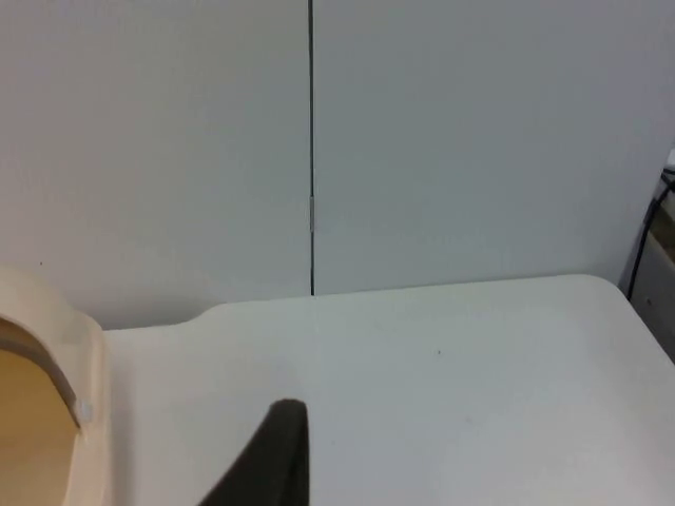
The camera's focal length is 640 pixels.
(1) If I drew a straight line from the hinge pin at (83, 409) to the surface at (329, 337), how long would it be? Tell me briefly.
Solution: ~31.7 centimetres
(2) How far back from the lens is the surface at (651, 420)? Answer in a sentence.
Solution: The surface at (651, 420) sits about 63.1 centimetres away.
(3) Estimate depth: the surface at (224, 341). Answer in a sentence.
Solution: It's roughly 70.8 centimetres from the lens.
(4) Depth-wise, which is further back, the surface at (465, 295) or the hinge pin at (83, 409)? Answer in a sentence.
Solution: My answer is the surface at (465, 295).
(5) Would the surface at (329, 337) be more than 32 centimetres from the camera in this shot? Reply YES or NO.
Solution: YES
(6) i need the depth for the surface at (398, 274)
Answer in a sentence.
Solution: It's roughly 77.1 centimetres from the lens.
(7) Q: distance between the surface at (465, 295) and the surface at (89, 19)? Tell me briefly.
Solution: approx 49.4 centimetres
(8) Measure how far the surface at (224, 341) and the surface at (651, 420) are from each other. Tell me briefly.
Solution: 44.2 centimetres
